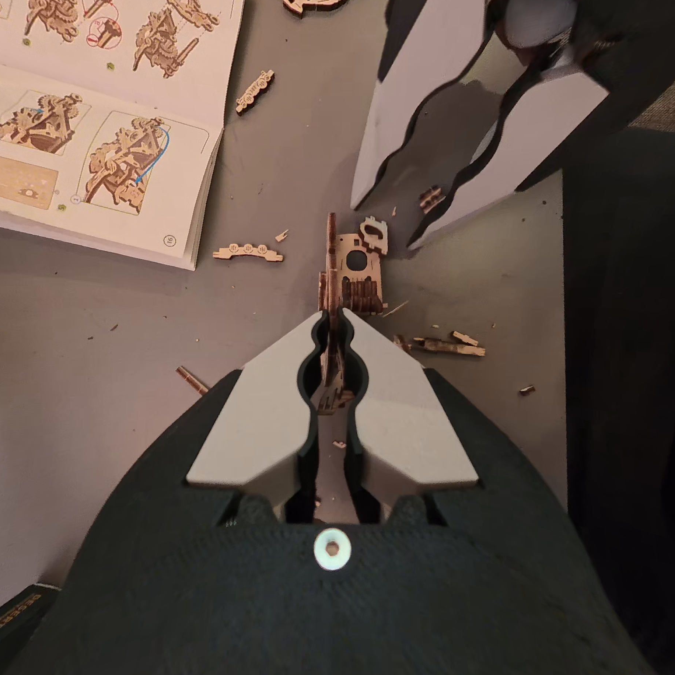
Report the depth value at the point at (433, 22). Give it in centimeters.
11.1 centimeters
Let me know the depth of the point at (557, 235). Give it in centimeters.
20.6 centimeters
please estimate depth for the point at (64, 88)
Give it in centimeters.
17.1 centimeters
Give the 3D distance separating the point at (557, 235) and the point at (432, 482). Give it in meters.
0.219 meters
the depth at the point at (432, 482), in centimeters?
6.3 centimeters
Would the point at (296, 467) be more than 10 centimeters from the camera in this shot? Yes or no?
no
